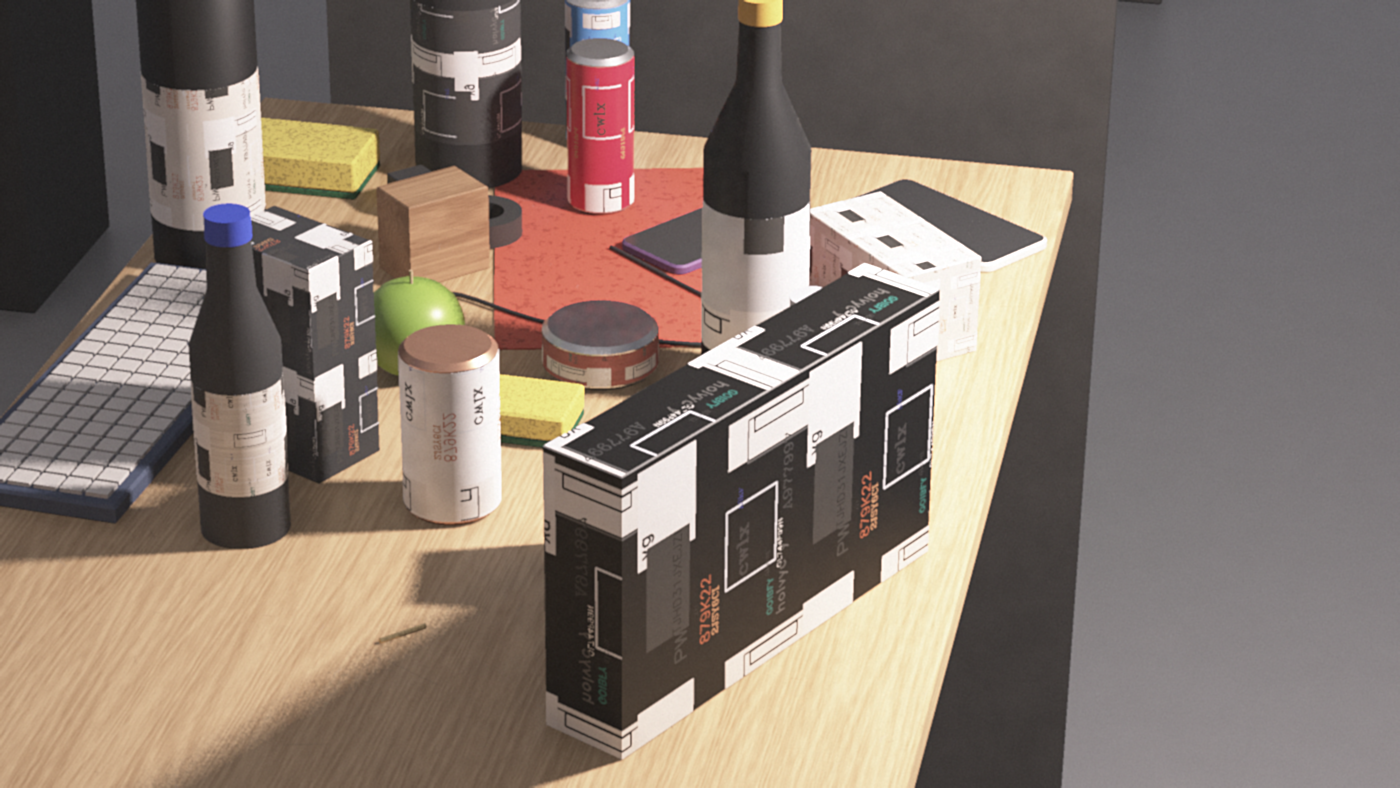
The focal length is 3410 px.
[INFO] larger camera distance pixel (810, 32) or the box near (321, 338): pixel (810, 32)
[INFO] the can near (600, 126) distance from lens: 2.68 m
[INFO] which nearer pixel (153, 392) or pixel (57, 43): pixel (153, 392)
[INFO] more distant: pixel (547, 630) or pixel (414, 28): pixel (414, 28)
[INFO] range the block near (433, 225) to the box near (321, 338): 0.32 m
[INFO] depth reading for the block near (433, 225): 2.59 m
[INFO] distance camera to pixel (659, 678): 2.04 m
